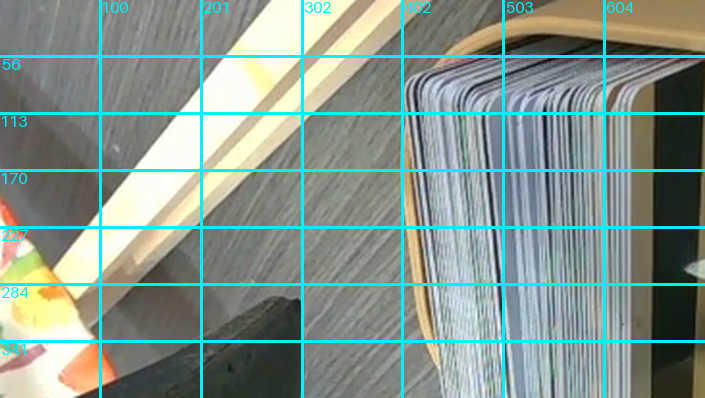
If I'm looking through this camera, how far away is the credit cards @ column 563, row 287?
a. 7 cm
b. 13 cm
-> b. 13 cm
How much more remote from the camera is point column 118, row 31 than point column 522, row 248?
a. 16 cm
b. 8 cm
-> a. 16 cm
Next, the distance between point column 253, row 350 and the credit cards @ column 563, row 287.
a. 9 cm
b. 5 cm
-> b. 5 cm
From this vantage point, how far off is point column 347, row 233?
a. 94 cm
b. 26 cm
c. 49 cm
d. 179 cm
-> b. 26 cm
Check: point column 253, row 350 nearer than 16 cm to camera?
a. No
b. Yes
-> b. Yes
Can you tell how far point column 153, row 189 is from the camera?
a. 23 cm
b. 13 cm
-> a. 23 cm
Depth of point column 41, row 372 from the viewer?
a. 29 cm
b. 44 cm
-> a. 29 cm
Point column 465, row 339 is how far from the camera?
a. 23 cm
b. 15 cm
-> b. 15 cm
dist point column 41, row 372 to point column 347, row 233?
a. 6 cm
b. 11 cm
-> b. 11 cm
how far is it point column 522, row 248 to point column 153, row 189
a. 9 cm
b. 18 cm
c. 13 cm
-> c. 13 cm
